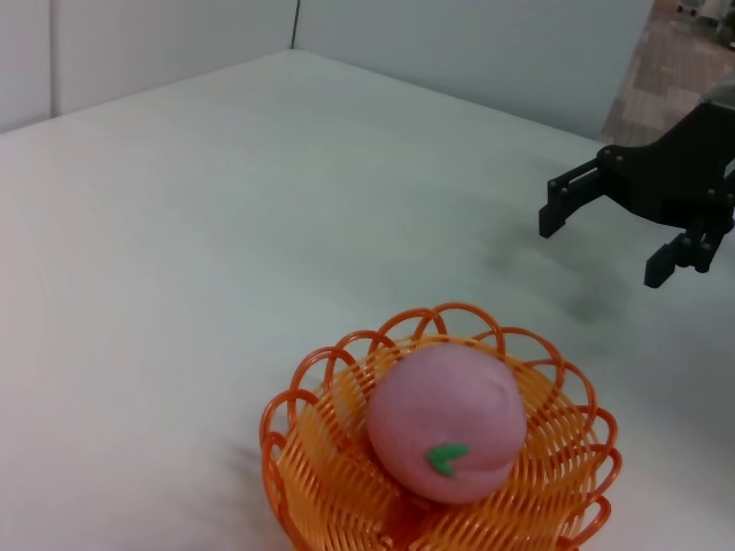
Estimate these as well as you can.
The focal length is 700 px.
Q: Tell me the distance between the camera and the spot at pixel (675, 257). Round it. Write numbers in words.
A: forty centimetres
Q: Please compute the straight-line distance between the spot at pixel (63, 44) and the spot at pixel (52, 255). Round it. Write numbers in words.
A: twenty-one centimetres
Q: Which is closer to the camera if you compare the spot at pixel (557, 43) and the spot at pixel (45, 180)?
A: the spot at pixel (45, 180)
